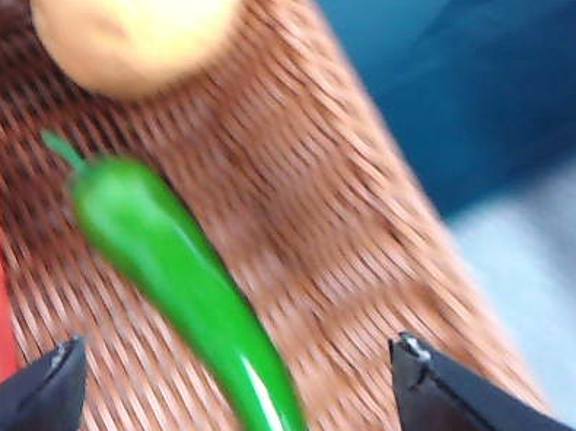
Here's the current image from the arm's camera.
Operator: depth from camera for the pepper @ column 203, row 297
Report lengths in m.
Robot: Approx. 0.211 meters.
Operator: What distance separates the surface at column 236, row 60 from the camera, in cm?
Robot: Approx. 23.8 centimeters.
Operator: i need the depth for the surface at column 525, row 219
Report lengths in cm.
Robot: Approx. 28.1 centimeters.
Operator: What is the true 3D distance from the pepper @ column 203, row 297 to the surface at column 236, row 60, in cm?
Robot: Approx. 8.7 centimeters.
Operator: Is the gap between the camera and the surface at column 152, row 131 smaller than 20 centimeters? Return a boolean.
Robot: False
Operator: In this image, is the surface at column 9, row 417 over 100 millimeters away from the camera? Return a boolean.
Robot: False
